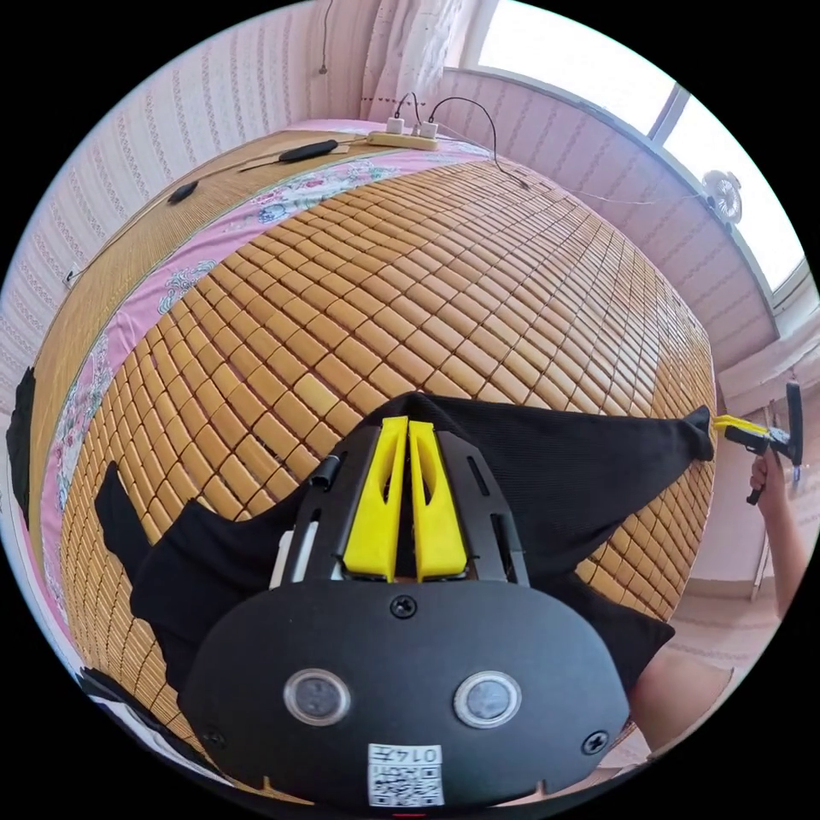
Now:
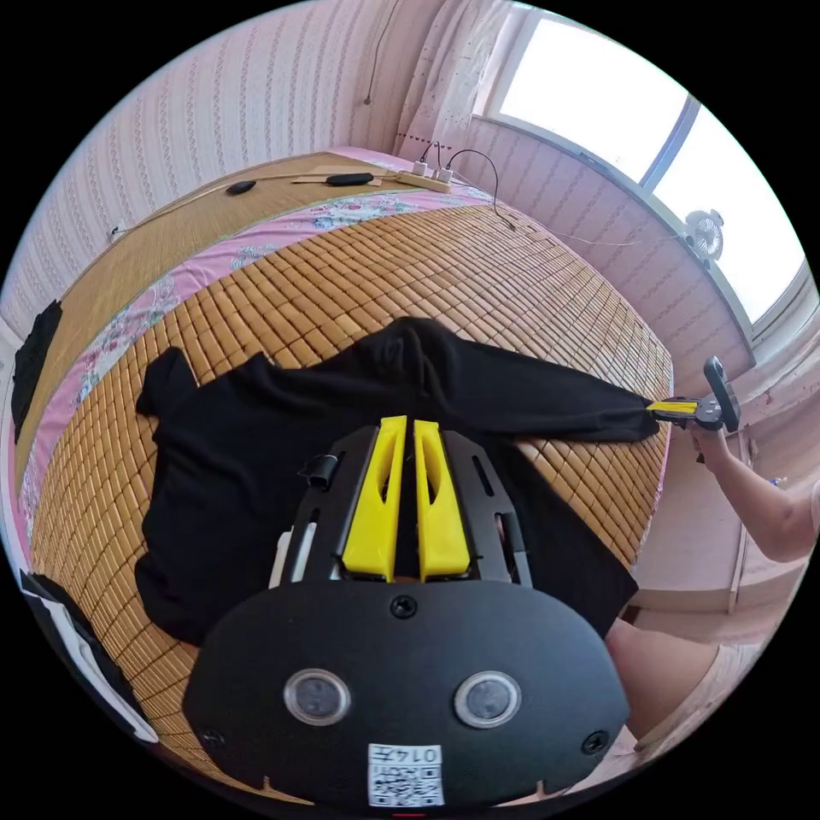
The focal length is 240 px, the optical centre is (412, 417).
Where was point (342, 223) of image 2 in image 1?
[297, 208]
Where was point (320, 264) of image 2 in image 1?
[266, 280]
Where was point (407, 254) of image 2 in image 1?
[394, 239]
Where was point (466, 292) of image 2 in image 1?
[494, 292]
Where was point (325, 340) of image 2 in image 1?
[284, 430]
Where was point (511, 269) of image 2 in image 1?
[542, 245]
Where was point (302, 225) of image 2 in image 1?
[246, 222]
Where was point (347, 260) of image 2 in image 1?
[305, 264]
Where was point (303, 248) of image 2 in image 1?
[244, 260]
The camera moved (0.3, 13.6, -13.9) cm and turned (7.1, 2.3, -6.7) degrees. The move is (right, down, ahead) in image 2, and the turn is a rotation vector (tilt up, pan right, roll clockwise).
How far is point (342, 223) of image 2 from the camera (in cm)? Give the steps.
In image 1: (297, 208)
Lens distortion: too large to triangulate
Estimated depth ≈ 48.3 cm
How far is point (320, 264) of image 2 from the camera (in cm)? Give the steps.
In image 1: (266, 280)
Lens distortion: too large to triangulate
Estimated depth ≈ 39.8 cm
